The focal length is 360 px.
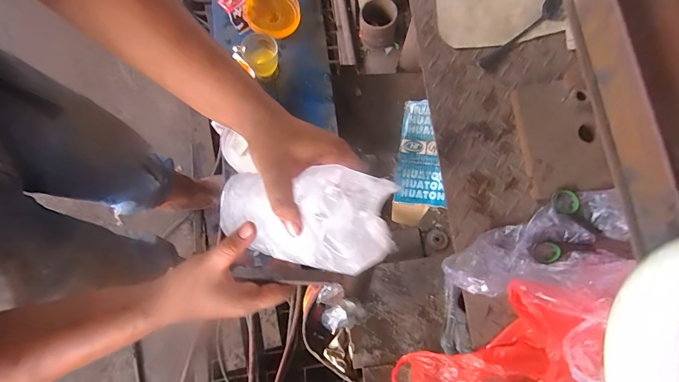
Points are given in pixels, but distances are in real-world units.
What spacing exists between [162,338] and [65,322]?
947 millimetres

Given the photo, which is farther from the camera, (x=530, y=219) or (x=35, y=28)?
(x=35, y=28)

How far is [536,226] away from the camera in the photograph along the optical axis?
0.469 metres

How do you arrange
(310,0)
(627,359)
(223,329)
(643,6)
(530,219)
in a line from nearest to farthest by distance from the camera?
(627,359)
(643,6)
(530,219)
(310,0)
(223,329)

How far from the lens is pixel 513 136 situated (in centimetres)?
49.9

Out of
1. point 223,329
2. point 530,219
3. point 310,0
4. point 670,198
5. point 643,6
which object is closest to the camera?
point 670,198

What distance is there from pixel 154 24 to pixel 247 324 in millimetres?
1056

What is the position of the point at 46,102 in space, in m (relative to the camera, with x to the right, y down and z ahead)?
(-0.428, -0.129, 0.532)

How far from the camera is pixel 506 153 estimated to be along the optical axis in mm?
495

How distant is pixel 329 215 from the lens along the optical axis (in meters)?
0.304

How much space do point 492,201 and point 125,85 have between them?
4.513ft

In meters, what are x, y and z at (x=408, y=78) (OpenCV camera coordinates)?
(0.190, -0.312, 1.003)

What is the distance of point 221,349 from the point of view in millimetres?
1186

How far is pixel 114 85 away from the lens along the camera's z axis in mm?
1332

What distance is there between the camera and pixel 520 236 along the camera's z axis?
46.8cm

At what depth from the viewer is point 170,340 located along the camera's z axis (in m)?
1.174

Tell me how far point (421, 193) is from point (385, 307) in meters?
0.300

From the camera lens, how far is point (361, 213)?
0.269 meters

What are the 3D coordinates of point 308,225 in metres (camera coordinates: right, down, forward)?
(-0.028, 0.031, 0.321)

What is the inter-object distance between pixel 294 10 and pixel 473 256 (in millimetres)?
720

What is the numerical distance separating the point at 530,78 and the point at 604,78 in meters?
0.276

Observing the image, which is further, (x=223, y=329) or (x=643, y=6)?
(x=223, y=329)

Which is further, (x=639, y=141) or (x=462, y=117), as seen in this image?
(x=462, y=117)
